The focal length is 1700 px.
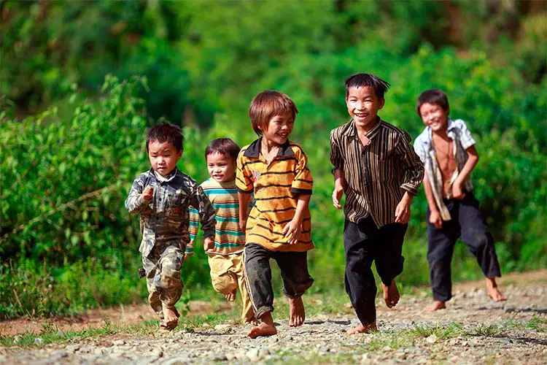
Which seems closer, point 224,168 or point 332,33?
point 224,168

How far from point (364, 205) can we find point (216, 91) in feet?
130

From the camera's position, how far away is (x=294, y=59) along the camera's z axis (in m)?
44.8

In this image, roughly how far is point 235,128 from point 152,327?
973 inches

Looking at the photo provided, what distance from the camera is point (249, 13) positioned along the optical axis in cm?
5291

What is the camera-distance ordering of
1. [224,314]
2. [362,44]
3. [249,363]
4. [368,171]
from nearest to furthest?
1. [249,363]
2. [368,171]
3. [224,314]
4. [362,44]

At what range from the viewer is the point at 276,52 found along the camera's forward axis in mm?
51594

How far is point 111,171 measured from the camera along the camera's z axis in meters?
17.6

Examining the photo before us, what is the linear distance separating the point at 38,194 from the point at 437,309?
13.7 feet

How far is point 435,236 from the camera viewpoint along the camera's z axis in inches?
637

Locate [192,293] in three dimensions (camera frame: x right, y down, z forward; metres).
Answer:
(-0.82, 1.13, 17.41)

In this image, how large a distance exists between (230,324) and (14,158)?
426 cm

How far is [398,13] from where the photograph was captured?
177ft

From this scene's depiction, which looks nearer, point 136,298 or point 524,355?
point 524,355

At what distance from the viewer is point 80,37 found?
40.5 m

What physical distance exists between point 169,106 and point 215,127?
1034 inches

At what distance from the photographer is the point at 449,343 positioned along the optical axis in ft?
36.4

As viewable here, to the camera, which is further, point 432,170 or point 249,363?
point 432,170

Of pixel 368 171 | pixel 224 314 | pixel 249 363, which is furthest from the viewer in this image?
pixel 224 314

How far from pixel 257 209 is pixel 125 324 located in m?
2.62

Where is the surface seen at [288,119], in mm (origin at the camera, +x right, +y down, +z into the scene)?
(102, -430, 11586)

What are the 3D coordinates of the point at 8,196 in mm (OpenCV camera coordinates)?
(-2605, 140, 16719)

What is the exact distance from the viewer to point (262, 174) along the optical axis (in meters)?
11.6
